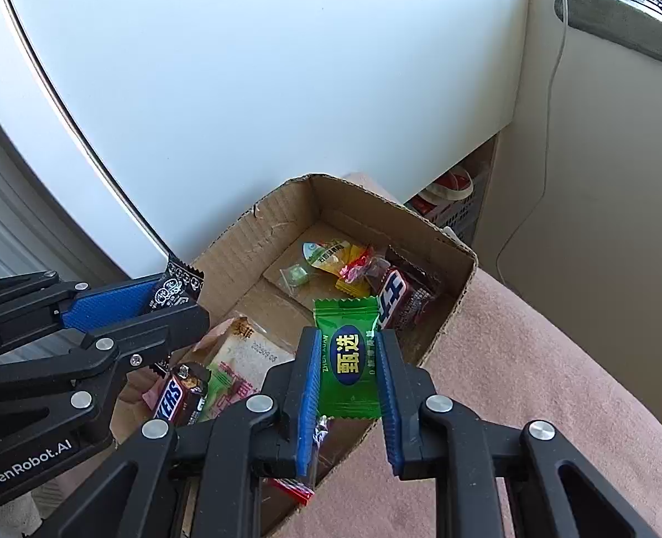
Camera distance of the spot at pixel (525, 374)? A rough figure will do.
22 centimetres.
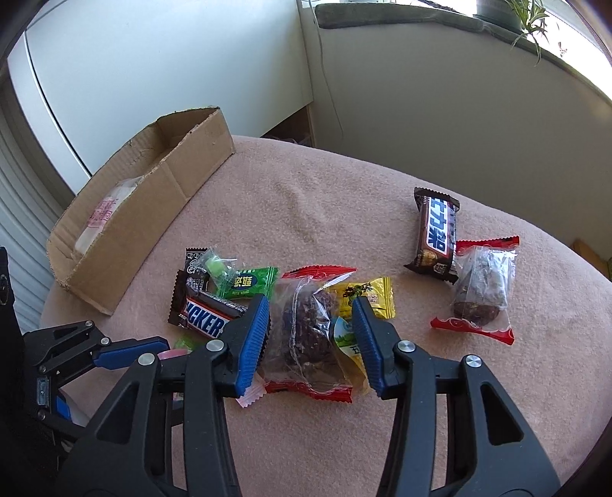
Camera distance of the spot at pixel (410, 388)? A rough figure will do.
6 centimetres.
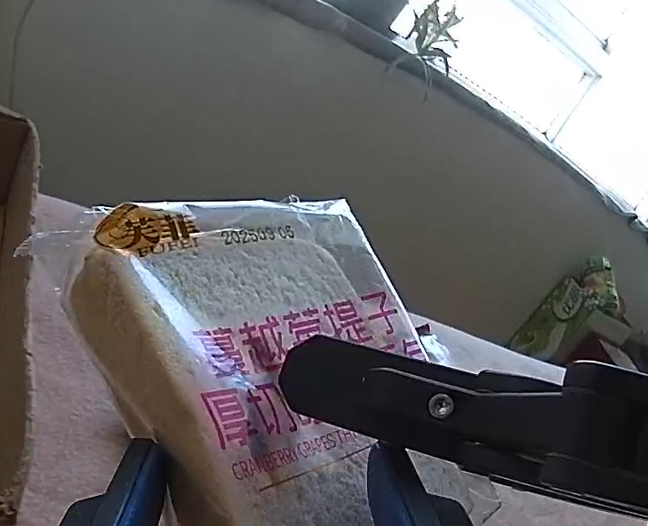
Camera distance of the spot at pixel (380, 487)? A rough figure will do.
10 centimetres.
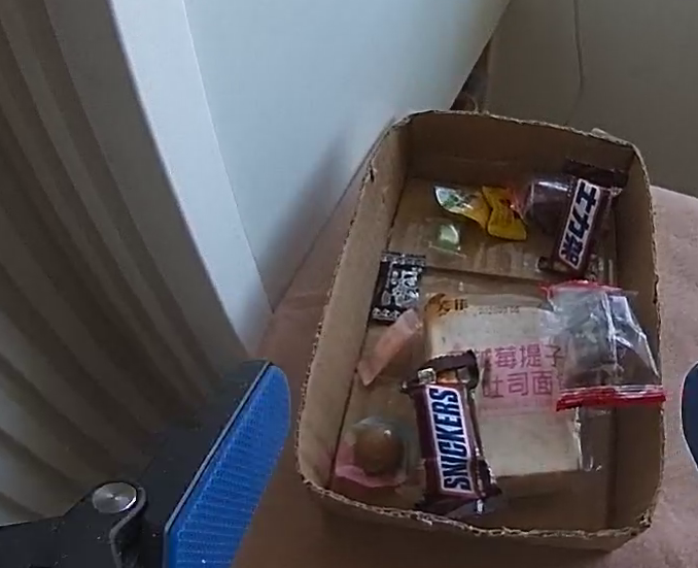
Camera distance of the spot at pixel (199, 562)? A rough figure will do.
8 centimetres.
